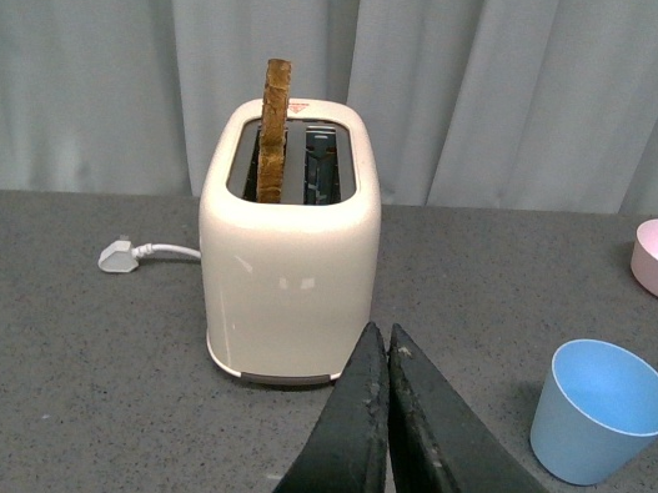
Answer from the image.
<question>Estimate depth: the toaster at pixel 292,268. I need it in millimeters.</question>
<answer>The depth is 329 mm.</answer>
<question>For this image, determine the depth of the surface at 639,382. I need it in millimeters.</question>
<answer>The depth is 338 mm.</answer>
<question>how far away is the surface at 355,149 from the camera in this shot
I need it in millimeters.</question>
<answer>401 mm.</answer>
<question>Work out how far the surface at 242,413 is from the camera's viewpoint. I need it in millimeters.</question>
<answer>I'd estimate 384 mm.</answer>
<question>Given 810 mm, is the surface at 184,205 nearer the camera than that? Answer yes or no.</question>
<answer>Yes.</answer>
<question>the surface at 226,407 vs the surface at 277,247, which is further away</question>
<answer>The surface at 226,407 sits farther back.</answer>
